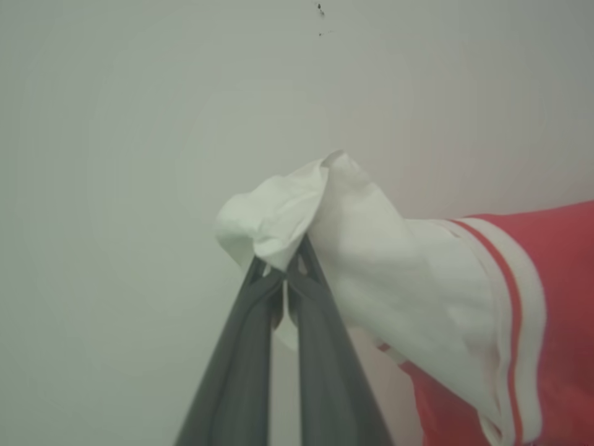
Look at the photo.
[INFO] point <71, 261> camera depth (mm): 250
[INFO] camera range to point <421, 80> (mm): 249
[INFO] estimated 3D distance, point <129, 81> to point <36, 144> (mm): 90
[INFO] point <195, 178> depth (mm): 248
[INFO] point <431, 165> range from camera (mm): 261
